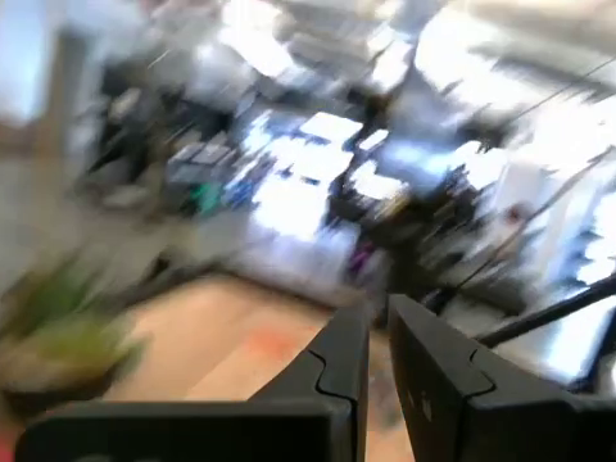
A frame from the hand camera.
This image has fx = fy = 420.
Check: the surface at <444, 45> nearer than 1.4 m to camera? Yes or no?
no
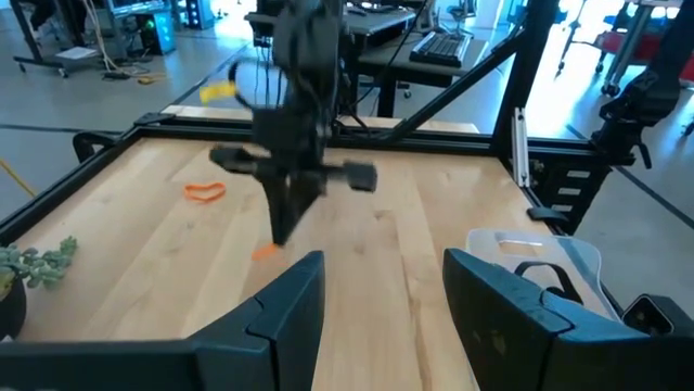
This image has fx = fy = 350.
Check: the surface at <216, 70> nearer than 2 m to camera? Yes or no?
no
